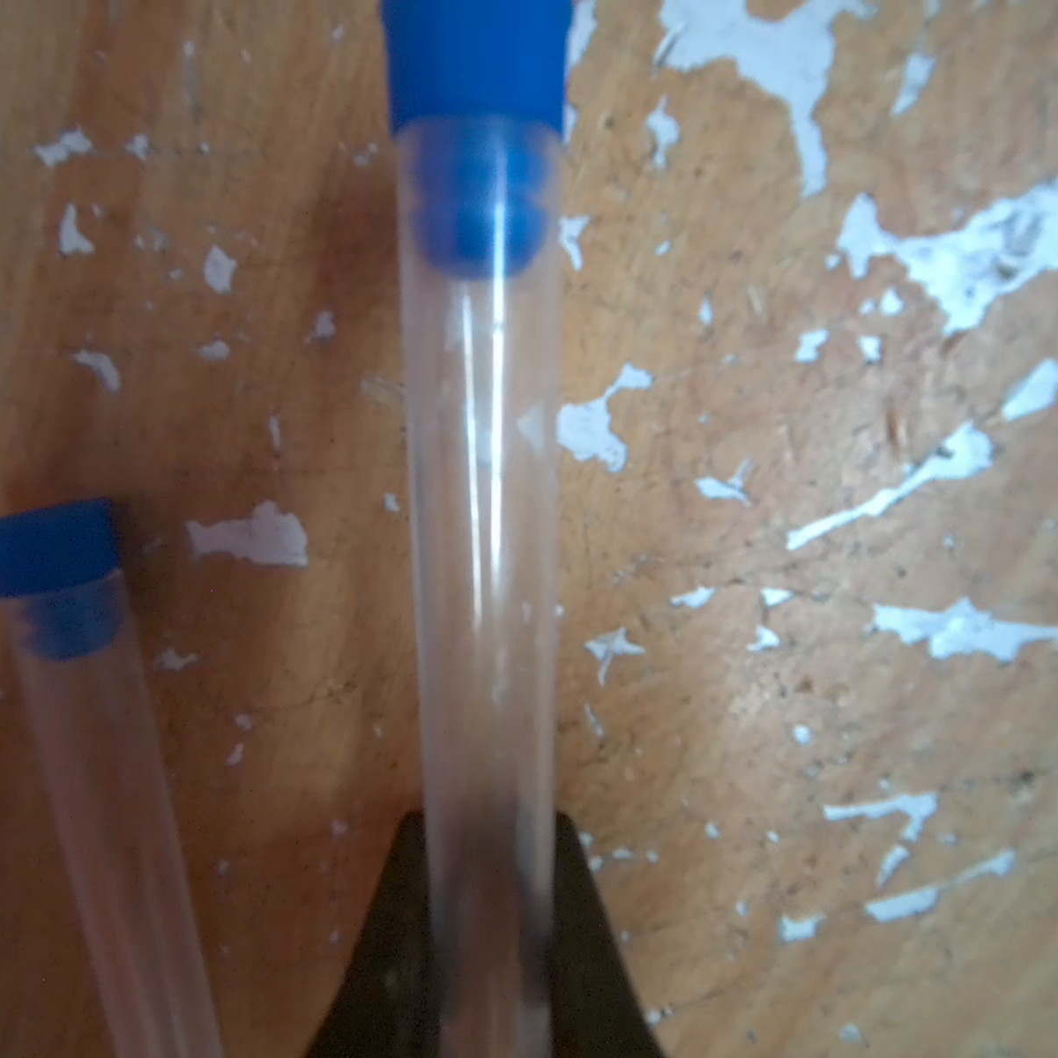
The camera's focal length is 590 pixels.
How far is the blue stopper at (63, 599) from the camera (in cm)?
8.2
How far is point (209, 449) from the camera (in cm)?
9.0
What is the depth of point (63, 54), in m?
0.08
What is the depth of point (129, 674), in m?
0.10
